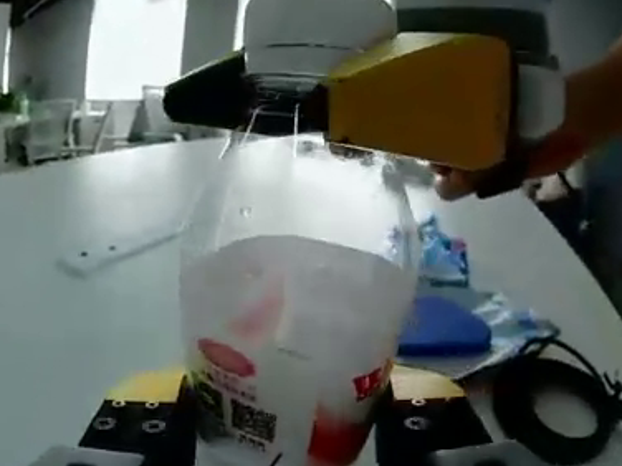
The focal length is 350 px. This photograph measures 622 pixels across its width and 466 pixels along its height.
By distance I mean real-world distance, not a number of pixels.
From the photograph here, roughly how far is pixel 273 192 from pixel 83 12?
517.2cm

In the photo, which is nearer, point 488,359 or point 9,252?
point 488,359

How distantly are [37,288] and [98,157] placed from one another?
67.7 cm

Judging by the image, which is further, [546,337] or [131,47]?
[131,47]

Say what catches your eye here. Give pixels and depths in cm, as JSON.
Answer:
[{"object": "red label", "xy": [291, 369], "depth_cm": 7.0}]

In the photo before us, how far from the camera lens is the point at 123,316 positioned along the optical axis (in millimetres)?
245

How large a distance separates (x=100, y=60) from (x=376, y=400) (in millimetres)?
4670

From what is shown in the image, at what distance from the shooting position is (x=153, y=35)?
296.2 cm

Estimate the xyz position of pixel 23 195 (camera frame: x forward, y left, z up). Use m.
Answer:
(0.464, 0.503, 0.063)

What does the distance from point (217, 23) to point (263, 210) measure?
10.537ft

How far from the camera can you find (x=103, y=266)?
1.013ft

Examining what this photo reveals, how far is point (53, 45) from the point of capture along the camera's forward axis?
356.2 centimetres

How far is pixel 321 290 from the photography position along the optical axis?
0.067 metres

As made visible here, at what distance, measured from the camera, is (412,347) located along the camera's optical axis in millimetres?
245

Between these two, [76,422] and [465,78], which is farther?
[76,422]

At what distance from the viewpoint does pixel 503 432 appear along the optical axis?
0.578ft

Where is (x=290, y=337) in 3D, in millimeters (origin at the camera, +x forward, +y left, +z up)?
(69, 4, -21)

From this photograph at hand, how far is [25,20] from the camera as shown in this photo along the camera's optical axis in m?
3.605
